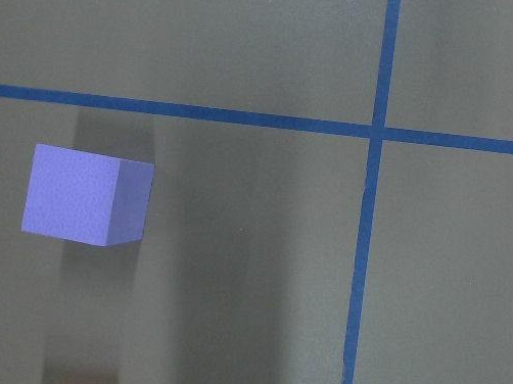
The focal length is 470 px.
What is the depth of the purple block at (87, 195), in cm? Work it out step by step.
Real size ≈ 5.9 cm
Edge pixels: (79, 241), (95, 154)
Size in the image = √((95 − 79)² + (241 − 154)²) = 88 px
Distance from the camera = focal length × real size / size in the image = 470 × 5.9 / 88 = 31.5 cm
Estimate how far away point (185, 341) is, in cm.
37.7
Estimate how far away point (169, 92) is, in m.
0.376
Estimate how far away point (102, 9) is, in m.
0.378
